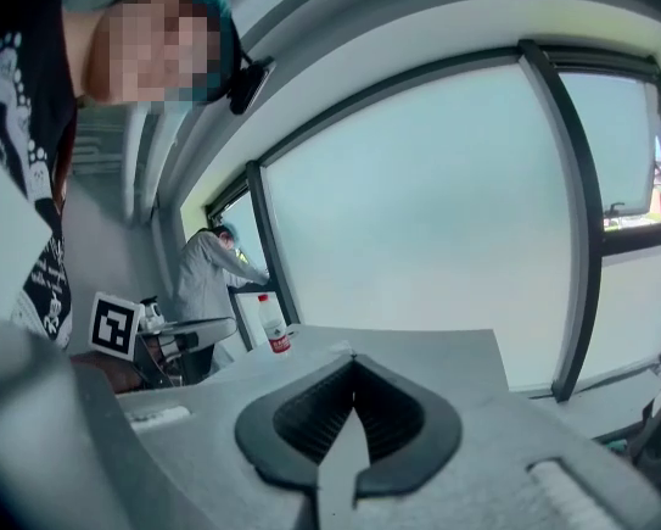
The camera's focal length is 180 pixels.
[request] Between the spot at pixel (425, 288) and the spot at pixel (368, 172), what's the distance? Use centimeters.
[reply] 63.1
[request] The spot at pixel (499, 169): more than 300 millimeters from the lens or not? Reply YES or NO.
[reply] YES
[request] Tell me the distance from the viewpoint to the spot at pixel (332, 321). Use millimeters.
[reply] 1183
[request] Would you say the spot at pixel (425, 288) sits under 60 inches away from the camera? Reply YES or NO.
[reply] YES
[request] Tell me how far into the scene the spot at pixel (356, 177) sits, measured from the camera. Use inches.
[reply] 34.2
